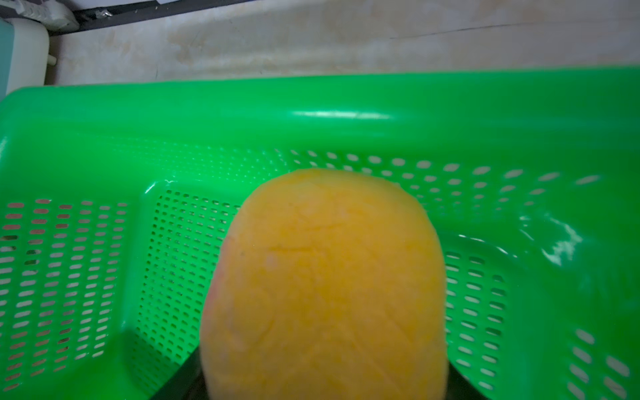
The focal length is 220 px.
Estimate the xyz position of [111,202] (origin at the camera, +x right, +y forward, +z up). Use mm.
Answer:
(-177, 197, -7)

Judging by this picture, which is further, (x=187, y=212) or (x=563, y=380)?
(x=187, y=212)

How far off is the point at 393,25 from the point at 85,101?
0.179m

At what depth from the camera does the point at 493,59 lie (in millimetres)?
130

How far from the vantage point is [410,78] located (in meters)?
0.055

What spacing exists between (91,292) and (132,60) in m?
0.231

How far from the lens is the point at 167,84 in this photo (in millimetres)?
83

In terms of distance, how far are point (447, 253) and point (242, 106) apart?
0.129 metres

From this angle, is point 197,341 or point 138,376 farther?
point 138,376

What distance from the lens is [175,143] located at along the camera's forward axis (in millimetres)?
116

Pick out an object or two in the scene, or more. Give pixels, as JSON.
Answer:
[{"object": "yellow-orange peach", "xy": [322, 277]}]

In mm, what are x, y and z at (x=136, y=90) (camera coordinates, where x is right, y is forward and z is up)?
(-70, 89, 38)

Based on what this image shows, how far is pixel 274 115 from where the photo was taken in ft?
0.228

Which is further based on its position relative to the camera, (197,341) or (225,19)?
(225,19)

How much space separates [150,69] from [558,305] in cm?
36.4

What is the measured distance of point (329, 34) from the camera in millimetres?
169

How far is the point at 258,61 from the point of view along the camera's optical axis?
191 millimetres

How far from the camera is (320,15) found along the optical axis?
0.172 m
